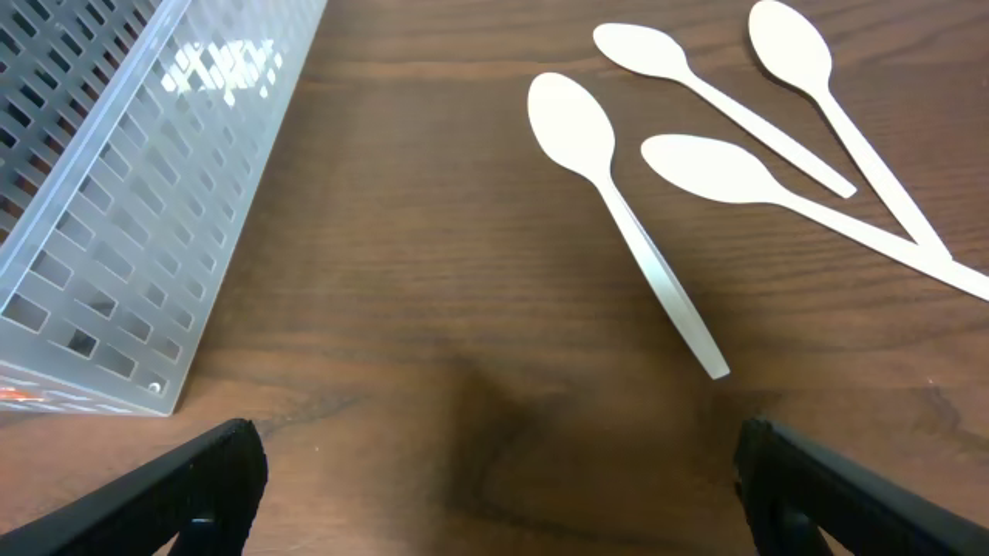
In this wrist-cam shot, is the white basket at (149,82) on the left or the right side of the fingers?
Left.
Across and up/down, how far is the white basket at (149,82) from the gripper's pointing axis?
Left: 12.2 cm, then up: 6.0 cm.
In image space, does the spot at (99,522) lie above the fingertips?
No.
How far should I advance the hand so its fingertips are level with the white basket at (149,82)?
11.6 cm.
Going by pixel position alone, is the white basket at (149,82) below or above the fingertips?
Above.
